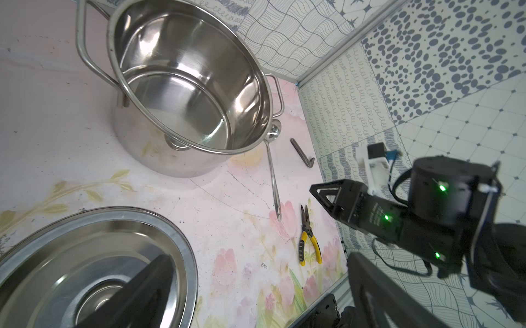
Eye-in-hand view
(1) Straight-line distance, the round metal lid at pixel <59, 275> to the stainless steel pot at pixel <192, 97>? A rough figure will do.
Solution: 371 mm
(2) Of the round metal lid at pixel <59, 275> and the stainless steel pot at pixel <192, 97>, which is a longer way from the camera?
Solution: The stainless steel pot
